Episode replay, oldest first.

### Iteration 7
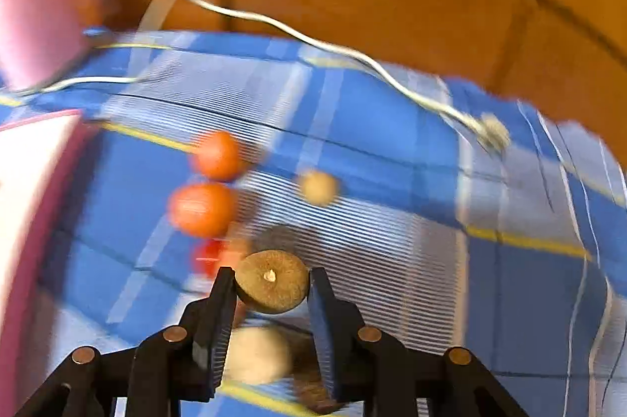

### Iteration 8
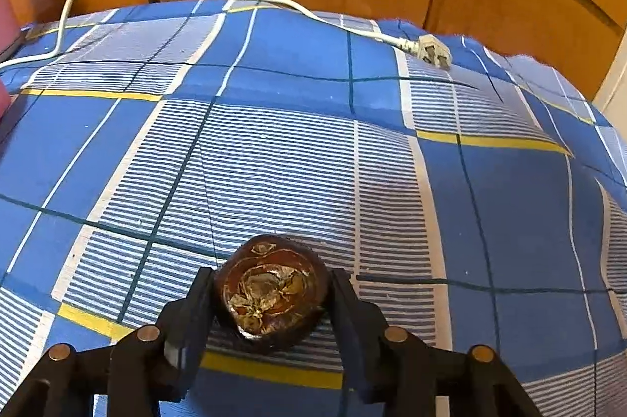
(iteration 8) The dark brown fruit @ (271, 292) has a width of 3.8 centimetres.
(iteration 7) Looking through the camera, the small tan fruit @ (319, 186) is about 20.8 centimetres away.
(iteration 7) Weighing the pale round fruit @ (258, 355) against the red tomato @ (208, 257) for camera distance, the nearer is the pale round fruit.
